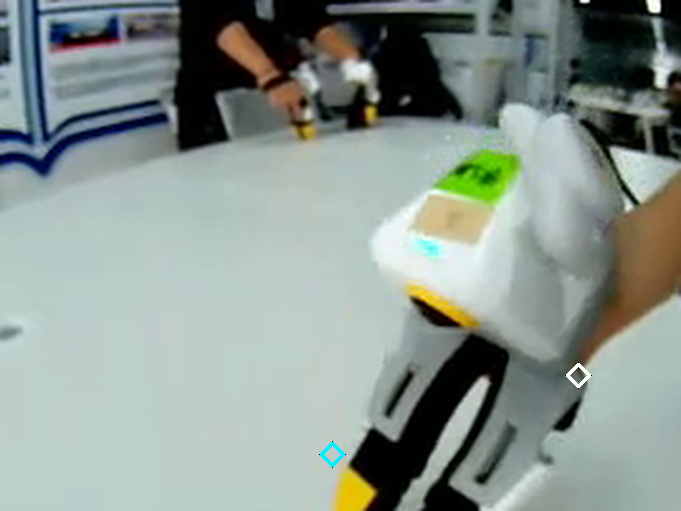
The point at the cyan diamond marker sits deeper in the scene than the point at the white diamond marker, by 0.13 m.
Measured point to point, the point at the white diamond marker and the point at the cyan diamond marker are 0.18 m apart.
